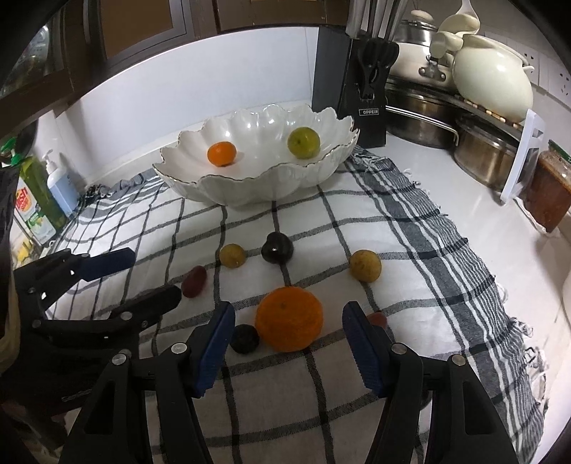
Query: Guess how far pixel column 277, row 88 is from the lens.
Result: around 39.0 cm
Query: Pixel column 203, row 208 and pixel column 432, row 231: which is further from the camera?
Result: pixel column 203, row 208
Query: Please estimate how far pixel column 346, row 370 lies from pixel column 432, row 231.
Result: around 16.9 cm
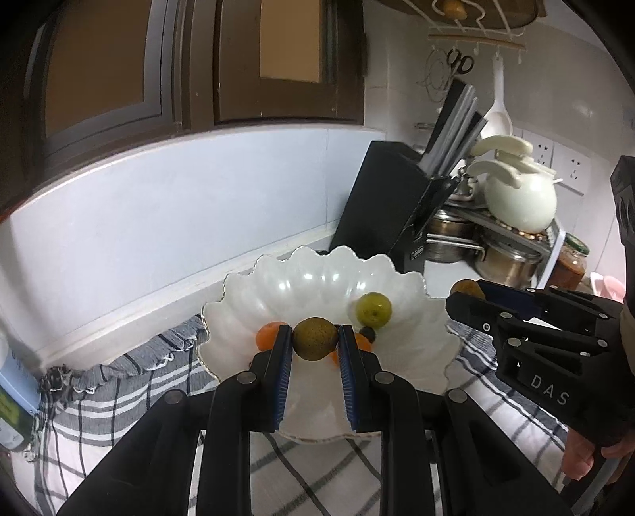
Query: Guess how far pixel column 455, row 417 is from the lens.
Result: around 5.2 cm
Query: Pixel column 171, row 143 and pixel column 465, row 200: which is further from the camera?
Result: pixel column 465, row 200
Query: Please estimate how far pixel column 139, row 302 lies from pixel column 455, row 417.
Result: around 36.7 cm
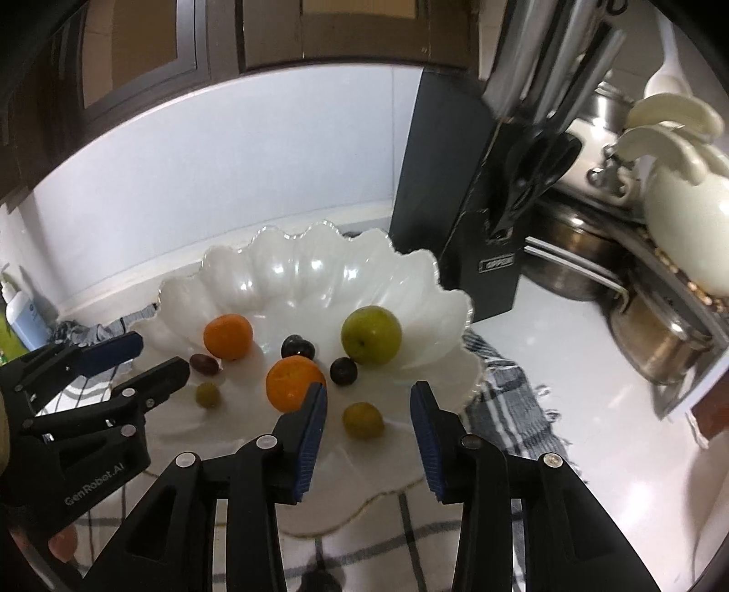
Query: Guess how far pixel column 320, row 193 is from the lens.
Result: around 32.7 cm
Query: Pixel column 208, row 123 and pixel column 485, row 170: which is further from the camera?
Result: pixel column 208, row 123
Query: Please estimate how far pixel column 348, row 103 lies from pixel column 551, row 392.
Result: around 36.8 cm
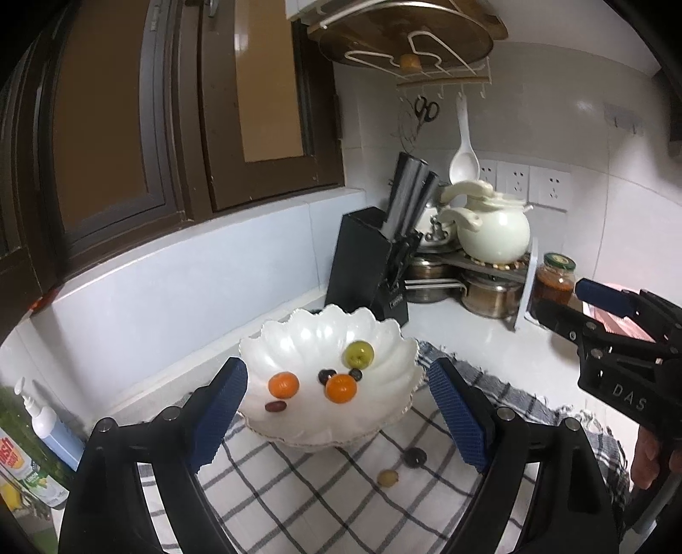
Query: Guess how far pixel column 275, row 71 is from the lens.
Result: around 42.5 cm
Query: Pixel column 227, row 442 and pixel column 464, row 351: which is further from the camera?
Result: pixel column 464, row 351
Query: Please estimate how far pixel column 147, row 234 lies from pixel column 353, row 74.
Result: around 59.0 cm
